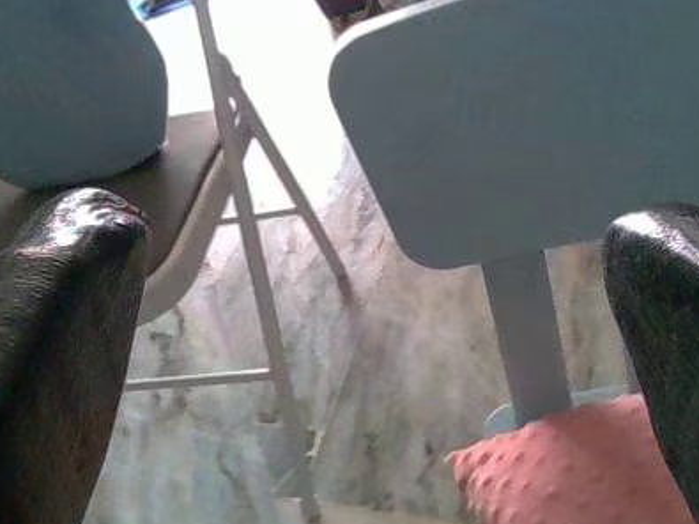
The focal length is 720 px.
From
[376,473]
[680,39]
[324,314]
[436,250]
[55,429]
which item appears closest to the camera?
[55,429]

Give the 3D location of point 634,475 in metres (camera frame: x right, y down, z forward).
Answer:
(0.183, 0.136, 0.487)

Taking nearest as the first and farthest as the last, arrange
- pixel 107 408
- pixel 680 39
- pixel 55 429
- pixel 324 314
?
pixel 55 429 → pixel 107 408 → pixel 680 39 → pixel 324 314

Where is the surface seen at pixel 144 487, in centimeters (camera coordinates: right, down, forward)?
(-28.6, 31.1, 103.8)

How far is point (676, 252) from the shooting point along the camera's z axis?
8.6cm

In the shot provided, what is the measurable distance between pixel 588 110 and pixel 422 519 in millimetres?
619

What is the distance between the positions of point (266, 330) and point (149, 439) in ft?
1.096

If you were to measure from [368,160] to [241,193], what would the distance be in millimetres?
398

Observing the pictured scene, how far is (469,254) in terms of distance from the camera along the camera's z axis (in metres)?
0.520

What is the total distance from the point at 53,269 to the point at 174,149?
0.849 m

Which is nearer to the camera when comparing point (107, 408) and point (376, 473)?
point (107, 408)

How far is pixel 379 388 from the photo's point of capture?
1.062 metres

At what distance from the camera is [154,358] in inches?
47.35

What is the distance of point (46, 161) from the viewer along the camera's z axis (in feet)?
2.892

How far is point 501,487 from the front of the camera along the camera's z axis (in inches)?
20.41

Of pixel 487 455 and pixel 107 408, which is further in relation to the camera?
pixel 487 455

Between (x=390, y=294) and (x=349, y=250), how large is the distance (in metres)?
0.143

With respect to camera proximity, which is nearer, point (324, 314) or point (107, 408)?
point (107, 408)

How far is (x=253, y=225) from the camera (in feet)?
2.823

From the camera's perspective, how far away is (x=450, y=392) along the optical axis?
1031 millimetres

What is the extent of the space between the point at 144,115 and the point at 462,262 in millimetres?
492

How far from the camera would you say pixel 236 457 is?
103.7 cm

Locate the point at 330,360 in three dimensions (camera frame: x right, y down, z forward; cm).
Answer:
(-3.0, 14.6, 112.2)
